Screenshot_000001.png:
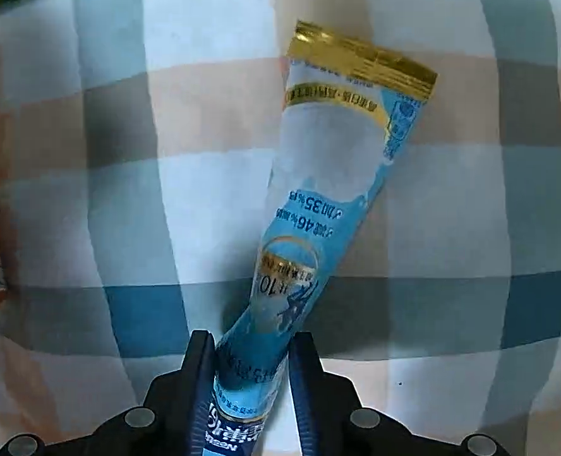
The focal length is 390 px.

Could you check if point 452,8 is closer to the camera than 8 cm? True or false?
False
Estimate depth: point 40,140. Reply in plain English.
I'd estimate 13.2 cm.
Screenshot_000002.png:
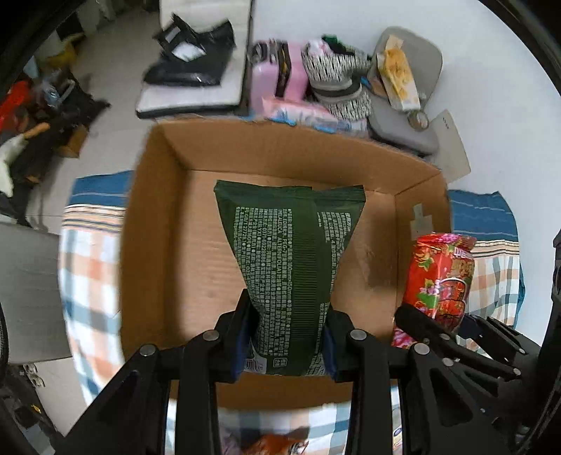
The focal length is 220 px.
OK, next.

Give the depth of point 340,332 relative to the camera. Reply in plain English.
Somewhere near 8.1 cm.
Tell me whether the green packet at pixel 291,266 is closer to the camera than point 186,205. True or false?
True
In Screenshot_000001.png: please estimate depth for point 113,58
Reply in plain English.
I'd estimate 12.5 cm.
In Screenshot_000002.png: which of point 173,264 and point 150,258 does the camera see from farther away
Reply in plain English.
Farther: point 173,264
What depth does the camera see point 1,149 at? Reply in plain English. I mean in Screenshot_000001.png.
13.4 cm from the camera.
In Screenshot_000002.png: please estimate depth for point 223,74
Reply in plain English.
Approximately 63.2 cm.
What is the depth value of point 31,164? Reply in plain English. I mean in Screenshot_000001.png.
13.4 cm from the camera.
